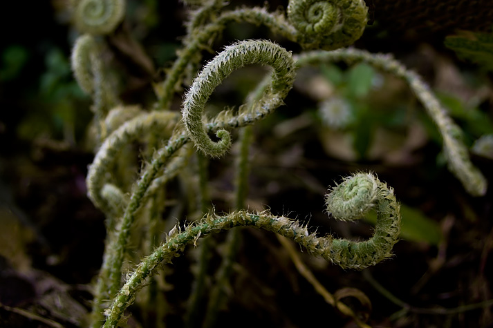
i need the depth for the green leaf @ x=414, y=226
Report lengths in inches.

I'd estimate 14.6 in.

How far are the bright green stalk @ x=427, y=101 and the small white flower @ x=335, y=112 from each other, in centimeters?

The distance is about 13.9 cm.

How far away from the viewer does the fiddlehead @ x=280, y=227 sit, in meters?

Estimated at 0.245 m.

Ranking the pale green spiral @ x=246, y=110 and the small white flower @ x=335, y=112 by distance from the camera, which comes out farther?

The small white flower is the farther one.

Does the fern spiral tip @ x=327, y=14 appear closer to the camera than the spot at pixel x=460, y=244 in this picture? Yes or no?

yes

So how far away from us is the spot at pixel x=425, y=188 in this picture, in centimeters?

42.7 cm from the camera.

